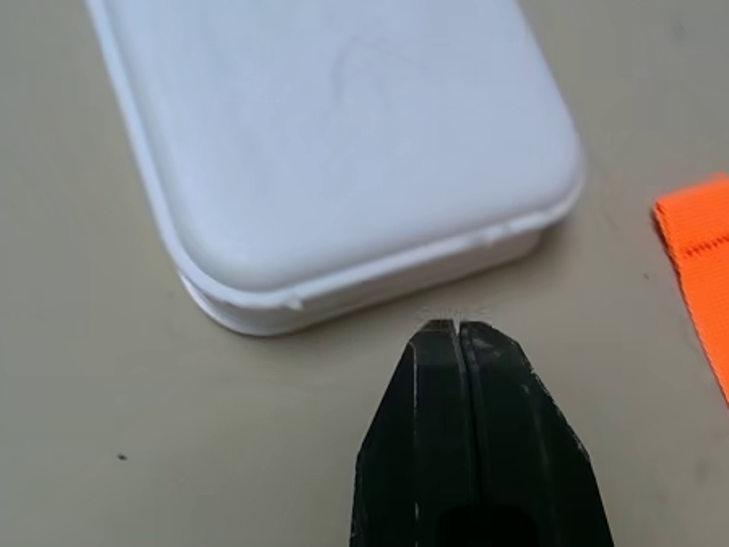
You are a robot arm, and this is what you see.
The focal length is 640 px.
<question>is the spot at pixel (265,364) nearer to camera compared to the spot at pixel (672,249)
Return a boolean.</question>
<answer>True</answer>
<question>Depth estimate for the spot at pixel (470,239), please. A rough figure will do. Reply in plain English.</question>
<answer>It's 129 mm away.</answer>
<question>Camera distance of the spot at pixel (23,39)? A rough figure will do. Reply in plain English.</question>
<answer>I'd say 141 mm.</answer>
<question>Please give distance of the spot at pixel (470,239) from the spot at pixel (418,374). A rough figure will do. Reply in plain English.</question>
<answer>It comes to 45 mm.</answer>
<question>the spot at pixel (418,374) vs the spot at pixel (111,237), which is further away
Reply in plain English.</question>
<answer>The spot at pixel (111,237) sits farther back.</answer>
